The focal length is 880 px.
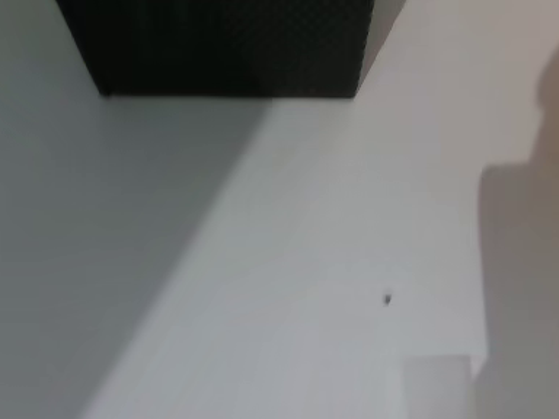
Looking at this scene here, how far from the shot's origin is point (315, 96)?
239 millimetres

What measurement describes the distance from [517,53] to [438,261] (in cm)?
6.3

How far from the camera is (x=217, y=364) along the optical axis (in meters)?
0.224

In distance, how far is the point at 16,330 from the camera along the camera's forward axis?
22.6 cm

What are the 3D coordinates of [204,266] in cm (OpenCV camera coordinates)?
(-2.0, 1.5, 23.1)

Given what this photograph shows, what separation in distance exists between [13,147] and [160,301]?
6.0cm

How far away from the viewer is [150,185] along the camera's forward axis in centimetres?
23.7

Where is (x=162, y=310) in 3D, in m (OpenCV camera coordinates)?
(-0.031, 0.026, 0.228)

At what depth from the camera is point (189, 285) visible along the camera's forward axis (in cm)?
23.0

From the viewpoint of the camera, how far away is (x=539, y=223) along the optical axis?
23.4 centimetres

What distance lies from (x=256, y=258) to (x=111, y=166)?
48 millimetres

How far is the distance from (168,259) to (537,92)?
0.109 meters

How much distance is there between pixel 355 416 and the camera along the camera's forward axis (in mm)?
220

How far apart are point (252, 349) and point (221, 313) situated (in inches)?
0.49

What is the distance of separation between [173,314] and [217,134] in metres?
0.051

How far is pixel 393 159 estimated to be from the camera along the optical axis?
23.9 cm

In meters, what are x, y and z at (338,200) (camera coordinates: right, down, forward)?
(0.016, -0.003, 0.236)

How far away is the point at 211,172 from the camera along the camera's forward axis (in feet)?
0.782
